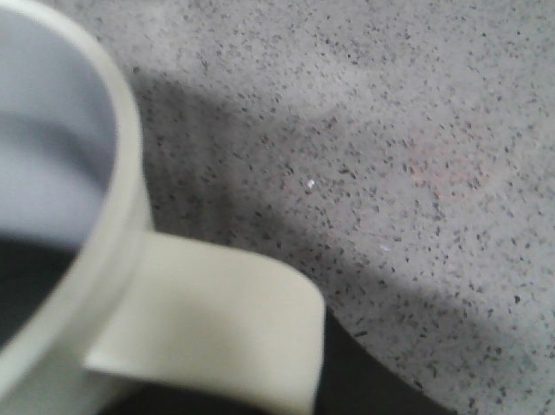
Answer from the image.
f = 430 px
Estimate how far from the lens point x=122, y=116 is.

8cm

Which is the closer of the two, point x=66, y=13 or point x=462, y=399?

Point x=462, y=399

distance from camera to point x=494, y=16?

22cm

